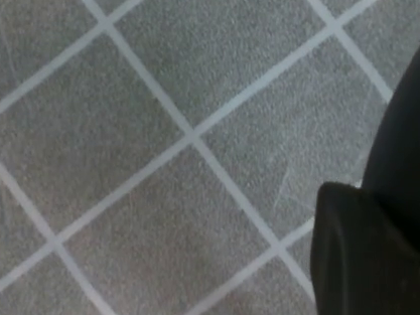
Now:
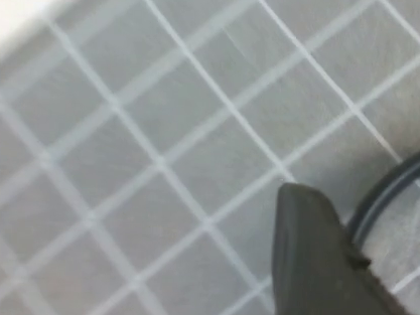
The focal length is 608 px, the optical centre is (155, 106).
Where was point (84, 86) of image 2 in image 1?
out of view
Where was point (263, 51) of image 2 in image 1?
out of view
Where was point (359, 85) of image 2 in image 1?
out of view
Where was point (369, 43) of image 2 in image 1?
out of view
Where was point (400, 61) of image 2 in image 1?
out of view
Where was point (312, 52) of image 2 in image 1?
out of view
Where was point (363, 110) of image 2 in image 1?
out of view
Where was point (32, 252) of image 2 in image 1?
out of view
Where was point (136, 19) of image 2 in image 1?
out of view
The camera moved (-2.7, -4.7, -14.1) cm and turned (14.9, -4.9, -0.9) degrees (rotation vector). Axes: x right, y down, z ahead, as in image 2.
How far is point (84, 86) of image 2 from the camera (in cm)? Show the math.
In image 1: out of view, so can't triangulate
Estimated depth ≈ 33.2 cm
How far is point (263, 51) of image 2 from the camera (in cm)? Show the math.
In image 1: out of view, so can't triangulate
Estimated depth ≈ 32.5 cm
